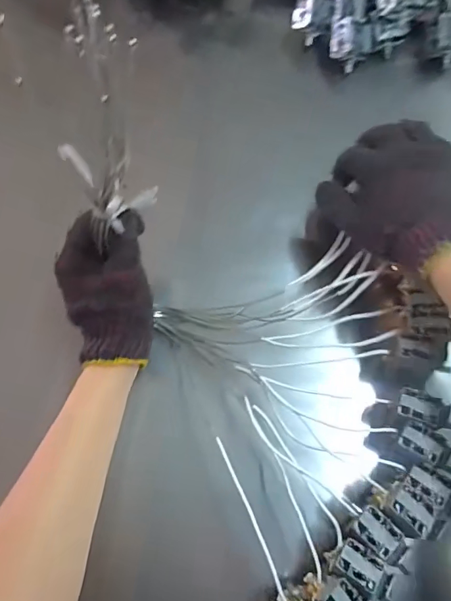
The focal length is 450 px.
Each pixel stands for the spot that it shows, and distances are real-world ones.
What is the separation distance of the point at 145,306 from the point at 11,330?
1.338 feet

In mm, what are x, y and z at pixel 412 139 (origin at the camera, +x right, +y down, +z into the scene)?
(159, -137, 384)

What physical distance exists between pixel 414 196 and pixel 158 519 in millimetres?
367

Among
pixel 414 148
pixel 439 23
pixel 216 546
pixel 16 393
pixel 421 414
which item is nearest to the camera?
pixel 421 414

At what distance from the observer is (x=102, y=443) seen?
0.348 meters

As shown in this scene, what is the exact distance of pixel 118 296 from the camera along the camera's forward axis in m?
0.358

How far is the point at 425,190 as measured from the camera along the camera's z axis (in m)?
0.352

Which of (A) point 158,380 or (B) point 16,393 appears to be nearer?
(A) point 158,380

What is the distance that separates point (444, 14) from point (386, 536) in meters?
0.561

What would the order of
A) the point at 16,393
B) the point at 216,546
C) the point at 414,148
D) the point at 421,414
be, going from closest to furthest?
the point at 421,414 < the point at 414,148 < the point at 216,546 < the point at 16,393

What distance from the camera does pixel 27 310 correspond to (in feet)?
2.288

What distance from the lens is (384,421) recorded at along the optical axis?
383mm

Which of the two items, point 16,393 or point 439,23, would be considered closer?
point 439,23

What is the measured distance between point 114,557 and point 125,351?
8.08 inches

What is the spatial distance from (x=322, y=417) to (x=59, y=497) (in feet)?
0.737

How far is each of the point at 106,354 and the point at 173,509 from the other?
7.00 inches

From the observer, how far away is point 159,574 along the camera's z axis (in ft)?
1.360

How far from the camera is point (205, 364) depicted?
0.410 meters

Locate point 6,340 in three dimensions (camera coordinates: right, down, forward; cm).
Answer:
(-32.9, 6.0, 67.6)

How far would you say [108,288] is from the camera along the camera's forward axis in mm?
356

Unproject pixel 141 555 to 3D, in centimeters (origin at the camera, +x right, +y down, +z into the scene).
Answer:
(-7.8, 23.8, 42.0)

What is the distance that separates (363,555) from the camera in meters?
0.315

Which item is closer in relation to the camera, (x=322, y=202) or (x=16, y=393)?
(x=322, y=202)
